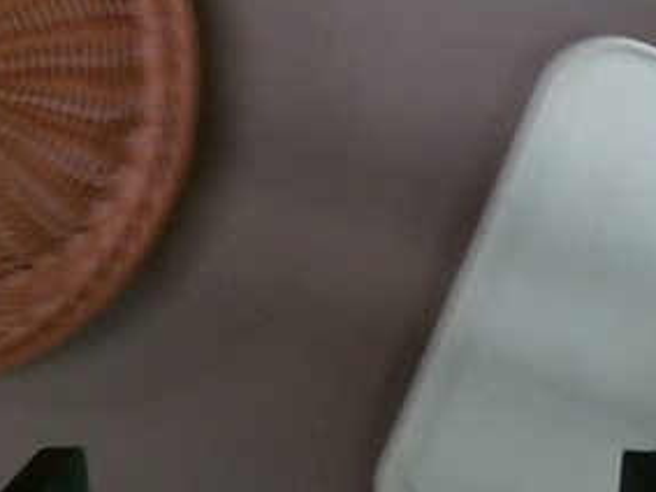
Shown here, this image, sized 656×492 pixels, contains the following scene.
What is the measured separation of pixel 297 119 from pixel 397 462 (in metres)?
0.17

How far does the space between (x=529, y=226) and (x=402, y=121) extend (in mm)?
76

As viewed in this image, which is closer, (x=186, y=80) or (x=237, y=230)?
(x=186, y=80)

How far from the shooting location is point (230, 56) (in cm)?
42.3

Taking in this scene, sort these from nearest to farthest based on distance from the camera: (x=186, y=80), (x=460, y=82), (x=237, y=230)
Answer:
(x=186, y=80), (x=460, y=82), (x=237, y=230)

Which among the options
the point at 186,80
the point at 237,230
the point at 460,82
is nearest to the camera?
the point at 186,80

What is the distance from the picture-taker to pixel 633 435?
42.5 centimetres

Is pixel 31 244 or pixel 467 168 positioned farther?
pixel 31 244

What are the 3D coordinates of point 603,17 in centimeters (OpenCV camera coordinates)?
(12.4, -10.2, 38.6)

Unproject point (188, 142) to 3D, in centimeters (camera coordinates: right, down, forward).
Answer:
(-5.8, -4.4, 38.5)

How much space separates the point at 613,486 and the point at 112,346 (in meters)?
0.26

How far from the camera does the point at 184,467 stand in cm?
47.9

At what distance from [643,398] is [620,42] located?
16.7 centimetres

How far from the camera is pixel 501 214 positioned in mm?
411

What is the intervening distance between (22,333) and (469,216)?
20.6 cm

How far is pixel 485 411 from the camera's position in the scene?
0.44 m

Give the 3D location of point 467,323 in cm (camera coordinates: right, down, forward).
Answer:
(6.7, 3.6, 42.8)

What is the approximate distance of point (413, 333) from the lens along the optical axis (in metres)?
0.44

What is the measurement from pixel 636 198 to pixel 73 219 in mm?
265

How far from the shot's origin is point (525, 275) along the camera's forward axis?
417mm

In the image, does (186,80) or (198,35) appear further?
(198,35)

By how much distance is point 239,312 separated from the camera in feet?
1.49

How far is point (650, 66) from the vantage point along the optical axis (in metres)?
0.38
